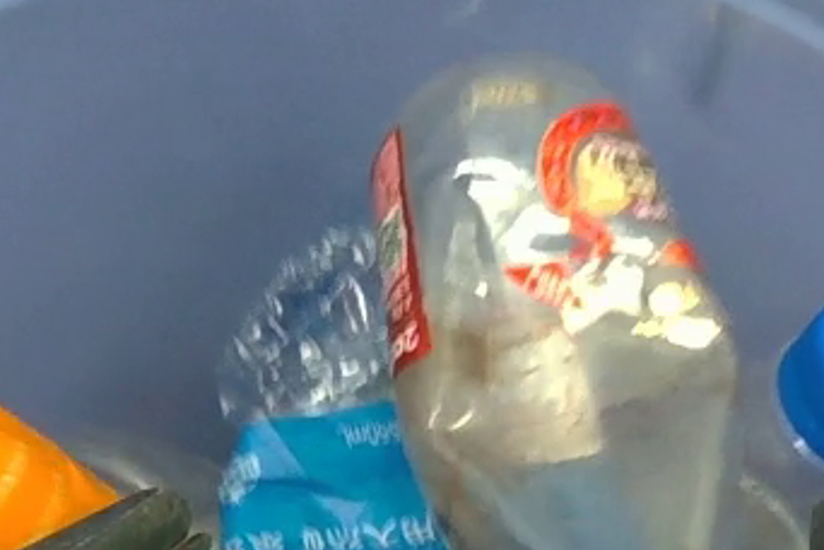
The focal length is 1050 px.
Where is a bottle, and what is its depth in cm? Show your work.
Position in the image: (564, 360)
Opposite edges: (429, 499), (736, 437)
Size in the image = sqrt((736 - 429)^2 + (499 - 437)^2) = 313 px
Real size ≈ 5.3 cm
Depth = focal length * real size / size in the image = 1050 * 5.3 / 313 = 17.8 cm
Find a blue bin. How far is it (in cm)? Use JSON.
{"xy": [3, 167], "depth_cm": 18.5}
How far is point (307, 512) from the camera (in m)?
0.180
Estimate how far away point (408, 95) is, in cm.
21.2
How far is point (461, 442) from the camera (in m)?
0.173
